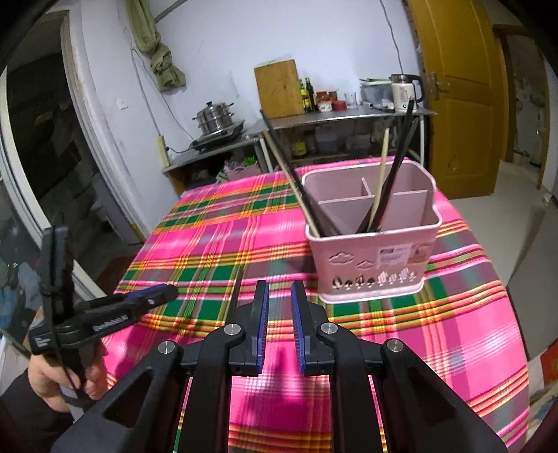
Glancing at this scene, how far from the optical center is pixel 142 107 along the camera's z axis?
3.528 ft

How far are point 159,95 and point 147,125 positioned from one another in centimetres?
33.0

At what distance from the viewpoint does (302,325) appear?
8.2 cm

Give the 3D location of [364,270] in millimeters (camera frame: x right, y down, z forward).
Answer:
(98, 41, 226)

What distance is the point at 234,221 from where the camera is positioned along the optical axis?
0.48 m

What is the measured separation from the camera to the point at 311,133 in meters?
1.43

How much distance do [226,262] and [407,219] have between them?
0.996ft

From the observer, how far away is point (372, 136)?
1340 millimetres

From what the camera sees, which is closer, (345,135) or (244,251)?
(244,251)

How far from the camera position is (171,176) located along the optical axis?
4.619 feet

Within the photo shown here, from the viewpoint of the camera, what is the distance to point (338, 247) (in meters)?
0.21

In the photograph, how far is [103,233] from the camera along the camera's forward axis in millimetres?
2579

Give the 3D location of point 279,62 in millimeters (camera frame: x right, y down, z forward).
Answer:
(9, -1231, 1177)

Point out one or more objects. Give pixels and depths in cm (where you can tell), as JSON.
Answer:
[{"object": "pink utensil holder", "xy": [375, 244], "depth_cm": 19.8}, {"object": "yellow door", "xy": [461, 94]}, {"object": "cutting board", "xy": [279, 86], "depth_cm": 128.8}, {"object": "kettle", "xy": [403, 86], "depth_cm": 83.3}, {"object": "steamer pot", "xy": [213, 118], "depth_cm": 124.4}]

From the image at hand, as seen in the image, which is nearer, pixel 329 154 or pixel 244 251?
pixel 244 251

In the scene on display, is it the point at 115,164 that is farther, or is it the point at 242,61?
the point at 242,61

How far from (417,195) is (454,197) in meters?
1.69

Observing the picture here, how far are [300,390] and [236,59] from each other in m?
1.84
